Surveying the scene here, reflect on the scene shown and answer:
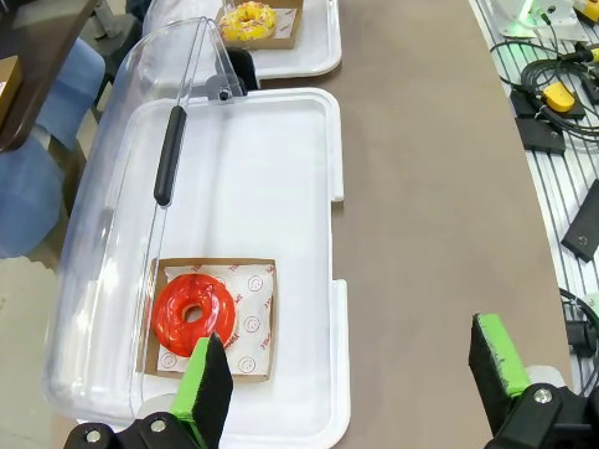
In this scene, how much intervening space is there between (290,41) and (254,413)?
52.2cm

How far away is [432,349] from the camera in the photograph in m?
0.45

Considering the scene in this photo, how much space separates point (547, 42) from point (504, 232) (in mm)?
603

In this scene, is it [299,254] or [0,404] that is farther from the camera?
[0,404]

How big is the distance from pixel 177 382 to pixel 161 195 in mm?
220

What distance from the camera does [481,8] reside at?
2.984 feet

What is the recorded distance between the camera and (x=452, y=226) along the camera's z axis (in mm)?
513

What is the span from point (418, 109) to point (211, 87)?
0.29 metres

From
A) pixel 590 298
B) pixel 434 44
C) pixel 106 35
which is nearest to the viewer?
pixel 590 298

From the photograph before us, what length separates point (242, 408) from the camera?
437mm

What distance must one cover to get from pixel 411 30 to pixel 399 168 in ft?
0.92

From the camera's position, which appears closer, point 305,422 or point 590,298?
point 305,422

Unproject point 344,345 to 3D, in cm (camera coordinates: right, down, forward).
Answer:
(4.4, 12.2, 44.1)

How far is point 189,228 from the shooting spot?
1.765 ft

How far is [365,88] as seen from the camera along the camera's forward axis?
2.044ft

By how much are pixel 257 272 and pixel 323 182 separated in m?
0.14

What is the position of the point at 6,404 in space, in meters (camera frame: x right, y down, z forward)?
(-1.030, 0.646, 1.263)

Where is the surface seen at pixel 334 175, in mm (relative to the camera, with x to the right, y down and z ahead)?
(41, -58, 530)

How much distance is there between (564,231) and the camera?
645 millimetres

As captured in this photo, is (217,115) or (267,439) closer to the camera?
(267,439)

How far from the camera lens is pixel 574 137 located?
0.72 meters

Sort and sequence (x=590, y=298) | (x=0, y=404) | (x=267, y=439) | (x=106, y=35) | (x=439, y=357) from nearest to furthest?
(x=267, y=439)
(x=439, y=357)
(x=590, y=298)
(x=0, y=404)
(x=106, y=35)

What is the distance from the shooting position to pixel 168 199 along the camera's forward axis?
0.34 meters
